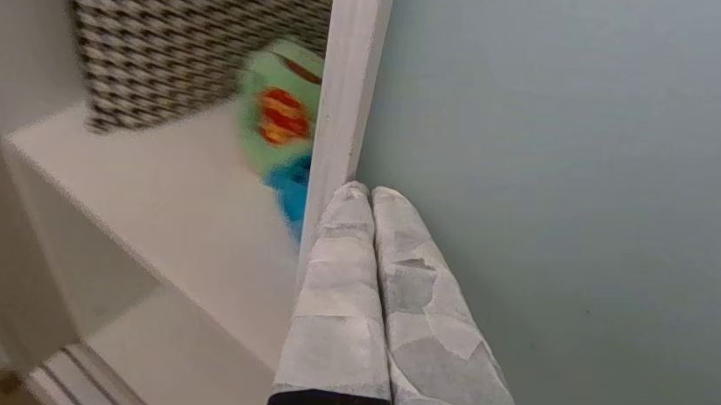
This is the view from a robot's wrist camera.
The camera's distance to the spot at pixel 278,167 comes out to 55.4 centimetres.
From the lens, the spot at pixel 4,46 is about 57.2 centimetres away.
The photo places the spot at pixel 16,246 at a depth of 73.0 centimetres.
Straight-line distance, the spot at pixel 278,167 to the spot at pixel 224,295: 13.6 centimetres.
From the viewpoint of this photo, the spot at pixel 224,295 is 51.6 centimetres away.
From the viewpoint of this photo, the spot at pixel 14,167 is 66.1 centimetres away.
